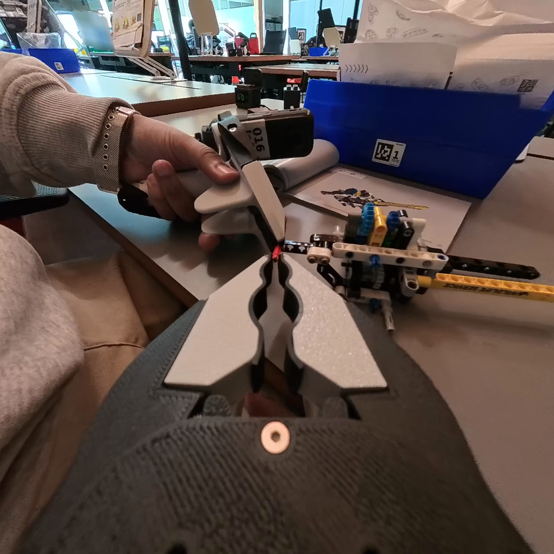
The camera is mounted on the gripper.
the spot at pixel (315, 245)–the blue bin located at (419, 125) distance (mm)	254
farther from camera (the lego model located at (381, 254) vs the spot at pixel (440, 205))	spot at pixel (440, 205)
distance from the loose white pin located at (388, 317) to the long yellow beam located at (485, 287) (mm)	62
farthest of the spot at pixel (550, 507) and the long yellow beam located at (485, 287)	long yellow beam located at (485, 287)
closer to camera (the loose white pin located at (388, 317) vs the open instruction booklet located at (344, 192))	loose white pin
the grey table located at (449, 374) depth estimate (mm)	133
